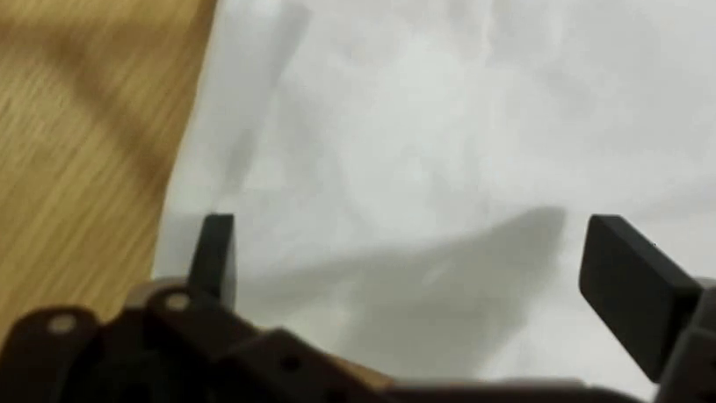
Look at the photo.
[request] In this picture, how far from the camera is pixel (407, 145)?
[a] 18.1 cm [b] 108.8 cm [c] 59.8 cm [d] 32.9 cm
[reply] [a]
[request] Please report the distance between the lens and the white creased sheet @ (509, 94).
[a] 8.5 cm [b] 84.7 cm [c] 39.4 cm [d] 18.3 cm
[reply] [d]
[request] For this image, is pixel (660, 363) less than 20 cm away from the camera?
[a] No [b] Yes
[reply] [b]
